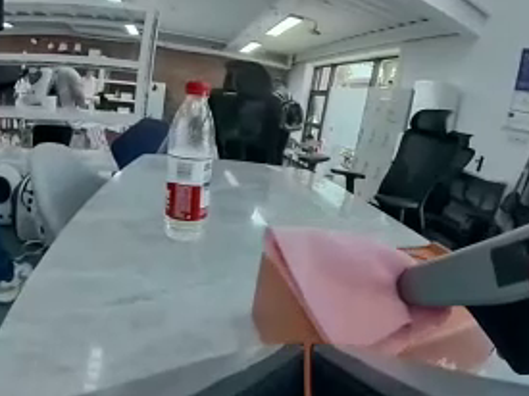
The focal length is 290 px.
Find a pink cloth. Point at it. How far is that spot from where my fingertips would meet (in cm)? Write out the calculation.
Where the fingertips would meet: at (323, 338), depth: about 11.0 cm
Pink cloth: at (345, 279), depth: about 17.2 cm
Forward = object depth - fingertip depth = 17.2 - 11.0 = 6.2 cm
Right of the fingertips: about 1.8 cm
Down from the fingertips: about -0.8 cm
Total distance = sqrt(forward^2 + right^2 + down^2) = sqrt(6.2^2 + 1.8^2 + (-0.8)^2) = 6.5 cm
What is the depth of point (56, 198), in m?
0.517
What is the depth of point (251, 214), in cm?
56.7
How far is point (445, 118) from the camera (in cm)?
152.5
